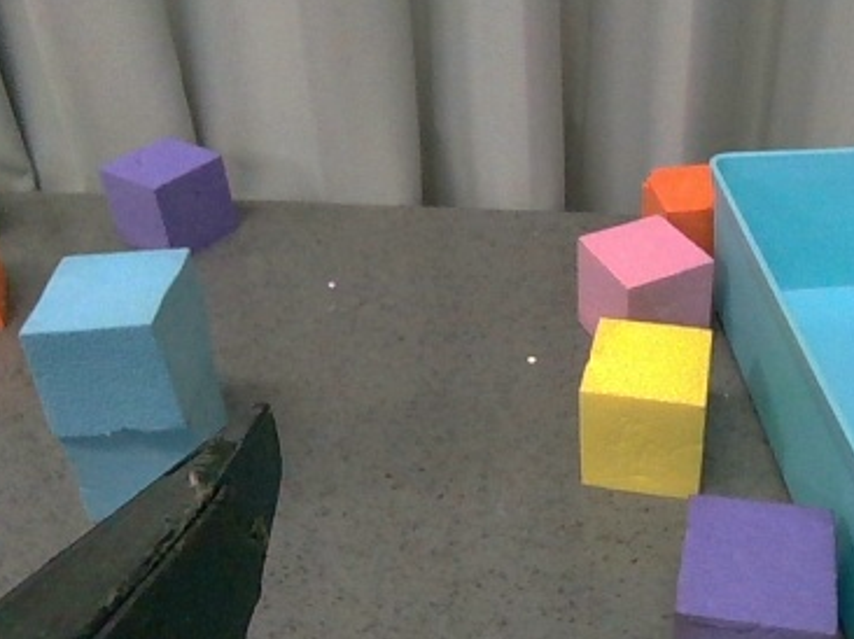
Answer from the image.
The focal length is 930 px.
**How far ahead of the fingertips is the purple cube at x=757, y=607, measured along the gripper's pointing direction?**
The purple cube at x=757, y=607 is 14.4 centimetres ahead.

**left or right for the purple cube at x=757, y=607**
Right!

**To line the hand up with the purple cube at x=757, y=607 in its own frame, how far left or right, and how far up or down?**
Shift 6.1 centimetres right and 21.8 centimetres down.

